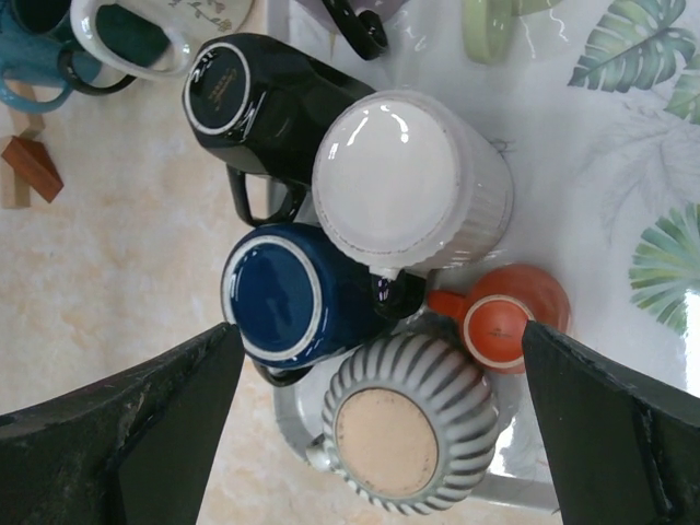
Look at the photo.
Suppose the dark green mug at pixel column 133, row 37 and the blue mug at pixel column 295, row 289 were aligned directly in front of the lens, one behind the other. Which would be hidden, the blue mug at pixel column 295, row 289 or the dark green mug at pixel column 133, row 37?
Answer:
The dark green mug
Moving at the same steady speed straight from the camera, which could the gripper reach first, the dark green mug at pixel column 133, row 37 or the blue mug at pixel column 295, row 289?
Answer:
The blue mug
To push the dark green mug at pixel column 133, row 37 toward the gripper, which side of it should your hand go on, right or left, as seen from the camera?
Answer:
Left
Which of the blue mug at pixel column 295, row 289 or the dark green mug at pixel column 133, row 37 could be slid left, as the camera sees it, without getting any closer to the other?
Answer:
The dark green mug
